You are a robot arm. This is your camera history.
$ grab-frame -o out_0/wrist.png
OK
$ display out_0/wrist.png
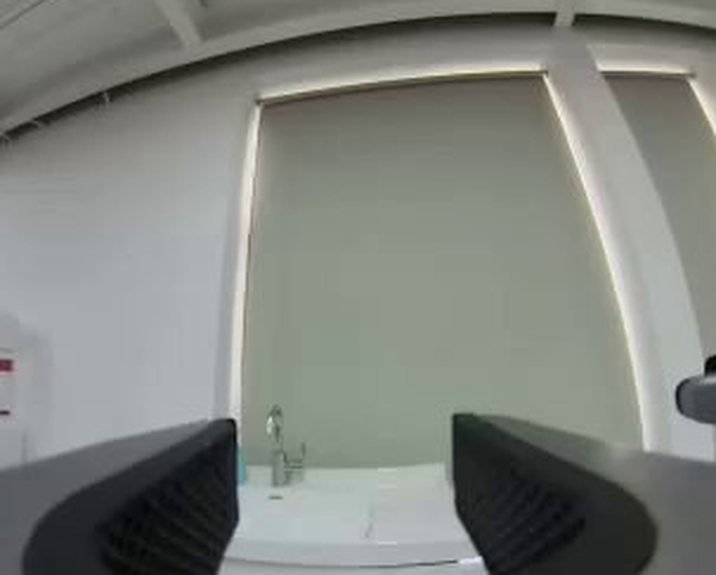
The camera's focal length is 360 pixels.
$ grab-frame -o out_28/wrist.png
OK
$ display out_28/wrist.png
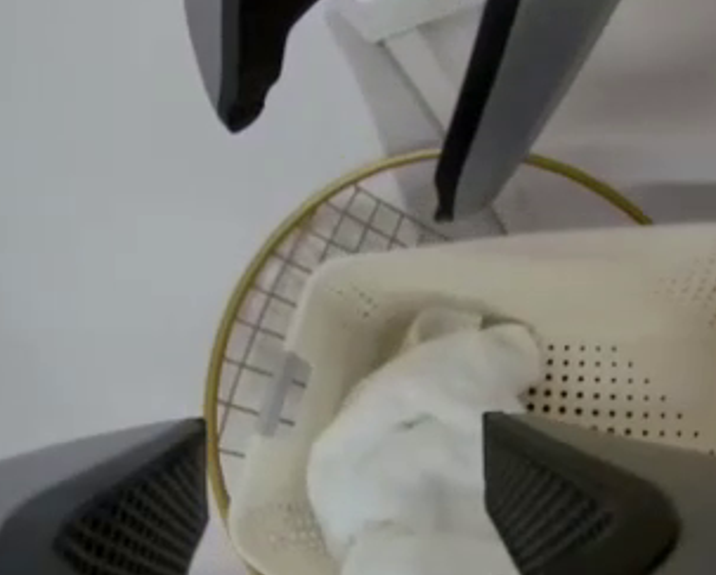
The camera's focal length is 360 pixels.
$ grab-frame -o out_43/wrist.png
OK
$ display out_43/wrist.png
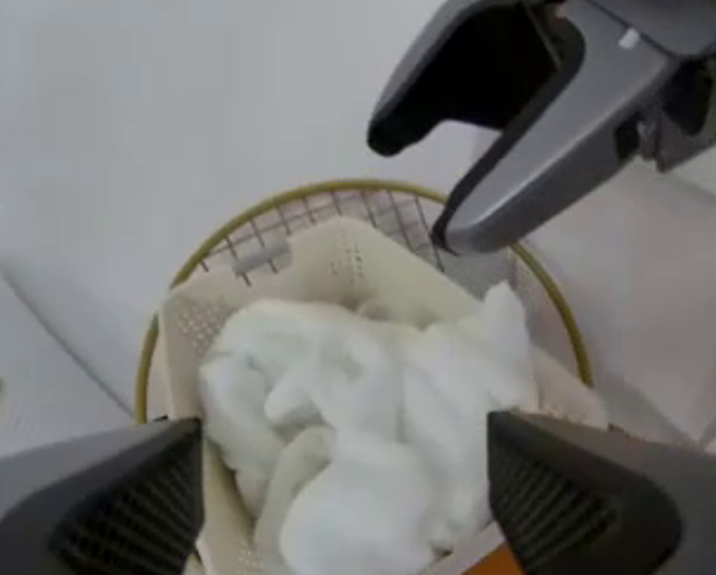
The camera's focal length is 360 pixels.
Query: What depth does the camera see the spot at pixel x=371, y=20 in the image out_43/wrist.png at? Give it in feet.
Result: 1 foot.
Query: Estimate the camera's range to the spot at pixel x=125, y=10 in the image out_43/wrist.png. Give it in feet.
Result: 1 foot.
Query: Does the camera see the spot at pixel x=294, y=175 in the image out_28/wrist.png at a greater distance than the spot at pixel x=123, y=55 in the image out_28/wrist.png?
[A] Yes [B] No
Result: A
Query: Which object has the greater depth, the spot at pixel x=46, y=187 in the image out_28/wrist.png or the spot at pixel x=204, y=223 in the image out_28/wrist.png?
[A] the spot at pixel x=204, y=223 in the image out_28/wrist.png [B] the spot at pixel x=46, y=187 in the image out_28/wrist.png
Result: A
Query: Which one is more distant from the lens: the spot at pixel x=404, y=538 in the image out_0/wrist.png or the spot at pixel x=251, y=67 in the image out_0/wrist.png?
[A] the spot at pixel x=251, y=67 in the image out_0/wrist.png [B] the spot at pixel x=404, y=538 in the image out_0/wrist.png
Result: A
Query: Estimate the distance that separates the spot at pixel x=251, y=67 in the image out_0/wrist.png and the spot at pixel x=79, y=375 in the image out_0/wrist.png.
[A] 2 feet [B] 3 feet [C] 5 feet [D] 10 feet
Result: C
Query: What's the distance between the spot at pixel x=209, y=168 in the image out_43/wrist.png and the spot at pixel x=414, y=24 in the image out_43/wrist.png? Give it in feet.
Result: 1 foot.
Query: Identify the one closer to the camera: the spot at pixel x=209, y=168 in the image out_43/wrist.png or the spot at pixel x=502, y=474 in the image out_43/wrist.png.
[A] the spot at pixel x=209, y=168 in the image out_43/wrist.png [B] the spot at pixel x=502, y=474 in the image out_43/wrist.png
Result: B
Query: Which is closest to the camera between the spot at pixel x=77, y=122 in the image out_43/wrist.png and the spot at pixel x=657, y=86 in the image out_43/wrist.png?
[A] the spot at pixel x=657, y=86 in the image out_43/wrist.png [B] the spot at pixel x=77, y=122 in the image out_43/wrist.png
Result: A
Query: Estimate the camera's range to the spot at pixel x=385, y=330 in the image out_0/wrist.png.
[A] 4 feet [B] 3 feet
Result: A
